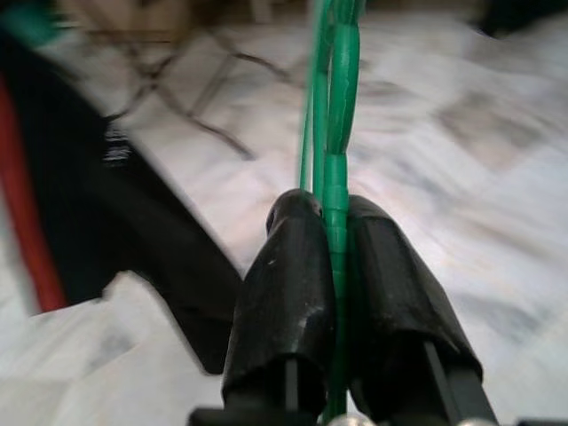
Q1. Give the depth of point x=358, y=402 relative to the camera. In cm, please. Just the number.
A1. 6.8

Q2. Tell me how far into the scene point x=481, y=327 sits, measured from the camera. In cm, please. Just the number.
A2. 76.8

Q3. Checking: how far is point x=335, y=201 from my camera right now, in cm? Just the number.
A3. 7.9

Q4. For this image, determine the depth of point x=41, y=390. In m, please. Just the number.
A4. 0.811

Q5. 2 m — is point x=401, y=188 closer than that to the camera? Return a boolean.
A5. True

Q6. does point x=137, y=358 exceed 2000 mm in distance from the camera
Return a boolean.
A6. False

